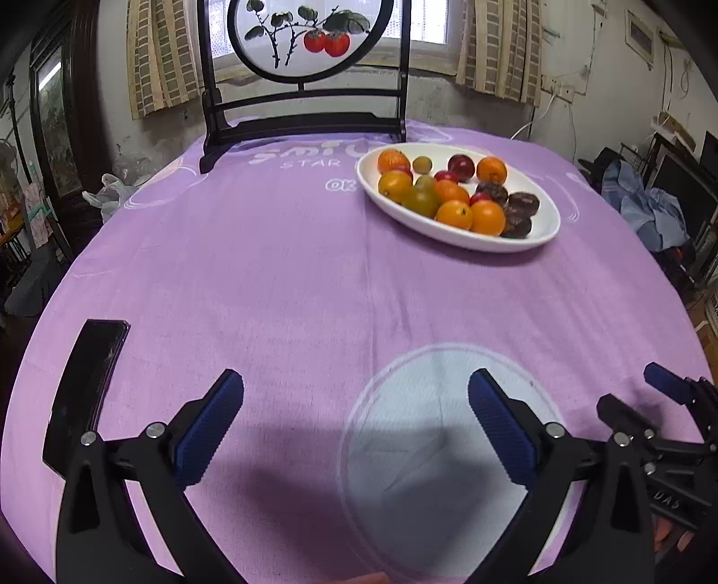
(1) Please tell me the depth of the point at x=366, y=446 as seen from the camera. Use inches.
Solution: Estimated at 5.5 inches.
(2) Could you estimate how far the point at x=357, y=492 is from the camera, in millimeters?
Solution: Roughly 121 millimeters from the viewpoint.
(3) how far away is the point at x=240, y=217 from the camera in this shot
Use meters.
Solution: 0.282 meters.
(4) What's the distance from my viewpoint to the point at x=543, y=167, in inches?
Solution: Roughly 15.9 inches from the viewpoint.
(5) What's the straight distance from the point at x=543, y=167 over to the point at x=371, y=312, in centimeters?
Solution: Close to 48.9 centimeters.
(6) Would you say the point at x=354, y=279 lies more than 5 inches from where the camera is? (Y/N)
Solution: Y
